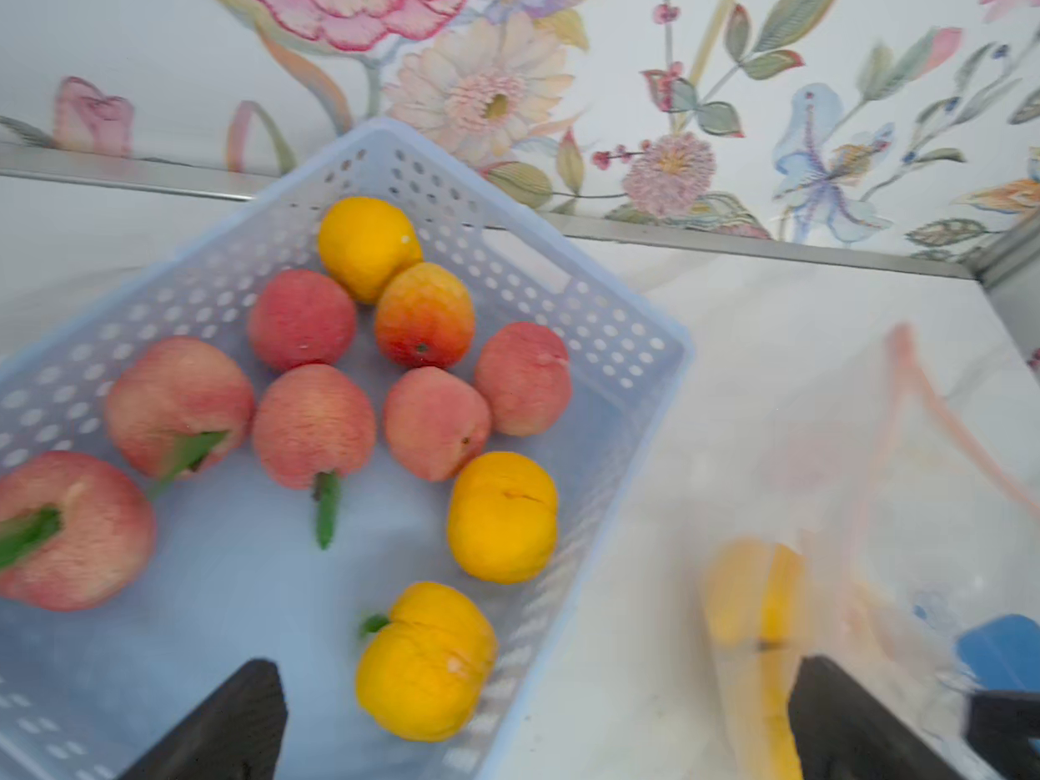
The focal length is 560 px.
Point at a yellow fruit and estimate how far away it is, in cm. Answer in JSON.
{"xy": [428, 656], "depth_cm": 24.3}
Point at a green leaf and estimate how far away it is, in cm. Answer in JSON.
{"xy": [27, 531], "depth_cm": 22.3}
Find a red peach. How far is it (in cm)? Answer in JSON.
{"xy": [300, 319], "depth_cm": 31.1}
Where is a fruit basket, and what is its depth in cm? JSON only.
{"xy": [22, 698], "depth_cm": 23.2}
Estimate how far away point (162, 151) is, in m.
0.413
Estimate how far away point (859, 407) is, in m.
0.493
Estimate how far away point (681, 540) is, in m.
0.379
